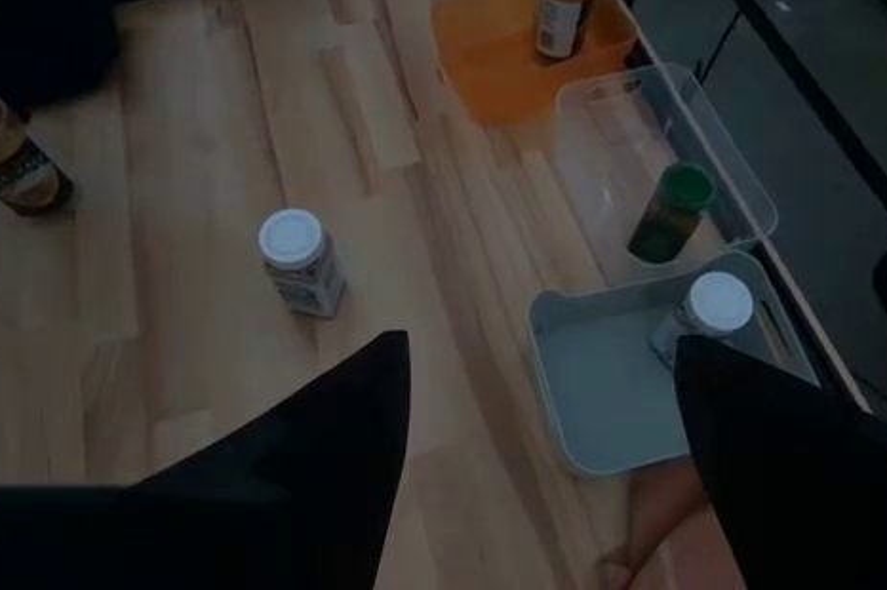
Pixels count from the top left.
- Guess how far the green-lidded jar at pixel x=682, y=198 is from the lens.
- 48.0cm
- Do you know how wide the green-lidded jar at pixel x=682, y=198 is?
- 4.1cm
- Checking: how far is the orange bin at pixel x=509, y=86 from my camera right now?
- 65.5cm
